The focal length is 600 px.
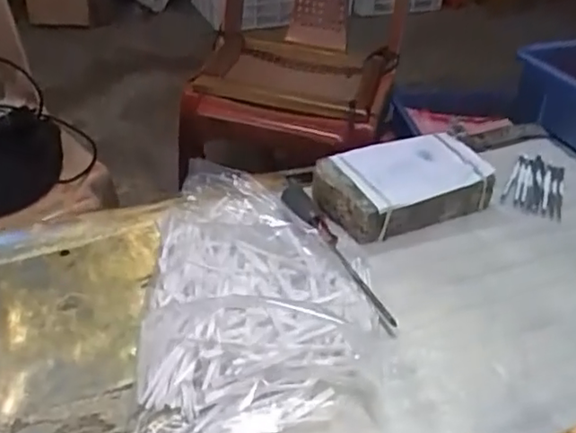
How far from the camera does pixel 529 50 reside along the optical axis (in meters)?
0.76

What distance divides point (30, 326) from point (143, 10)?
7.498 feet

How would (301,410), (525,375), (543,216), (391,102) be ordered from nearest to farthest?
(301,410)
(525,375)
(543,216)
(391,102)

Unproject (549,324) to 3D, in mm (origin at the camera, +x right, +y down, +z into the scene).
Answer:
(211, 87, 485)

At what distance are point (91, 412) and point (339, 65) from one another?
3.575 feet

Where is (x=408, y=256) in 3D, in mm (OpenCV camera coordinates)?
(108, 36, 541)

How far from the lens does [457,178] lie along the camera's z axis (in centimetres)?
57.7

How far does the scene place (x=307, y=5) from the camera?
1.43 meters

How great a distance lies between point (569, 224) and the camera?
602mm

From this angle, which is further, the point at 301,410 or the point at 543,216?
the point at 543,216

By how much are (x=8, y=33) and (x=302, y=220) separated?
74.6 centimetres

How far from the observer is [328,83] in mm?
1292

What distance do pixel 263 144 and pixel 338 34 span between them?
1.218ft

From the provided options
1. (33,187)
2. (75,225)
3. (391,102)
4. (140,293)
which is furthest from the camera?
(391,102)

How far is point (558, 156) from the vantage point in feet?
2.28

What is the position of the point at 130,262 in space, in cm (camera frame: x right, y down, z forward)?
(-13.6, 4.0, 51.9)

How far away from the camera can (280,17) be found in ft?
8.52

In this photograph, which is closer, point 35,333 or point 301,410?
point 301,410

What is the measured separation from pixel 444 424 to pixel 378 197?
0.686 feet

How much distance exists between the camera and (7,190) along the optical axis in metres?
0.89

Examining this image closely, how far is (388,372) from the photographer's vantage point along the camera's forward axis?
439 millimetres

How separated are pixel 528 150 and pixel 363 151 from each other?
22.5 centimetres

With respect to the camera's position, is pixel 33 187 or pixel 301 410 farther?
pixel 33 187
